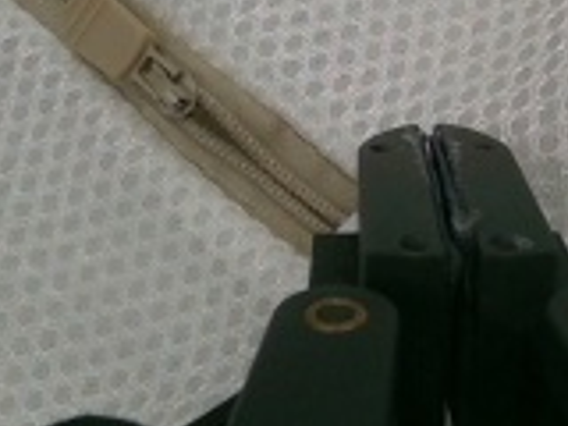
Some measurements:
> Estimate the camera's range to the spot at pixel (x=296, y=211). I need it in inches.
4.0 in.
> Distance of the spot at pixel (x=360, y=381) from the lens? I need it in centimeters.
6.2 cm.
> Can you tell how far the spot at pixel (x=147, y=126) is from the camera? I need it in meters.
0.109 m.
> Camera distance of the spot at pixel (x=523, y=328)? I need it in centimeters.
7.3 cm.
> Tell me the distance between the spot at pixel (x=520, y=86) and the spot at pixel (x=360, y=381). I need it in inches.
2.0 in.
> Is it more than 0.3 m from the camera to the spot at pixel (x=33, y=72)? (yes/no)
No.
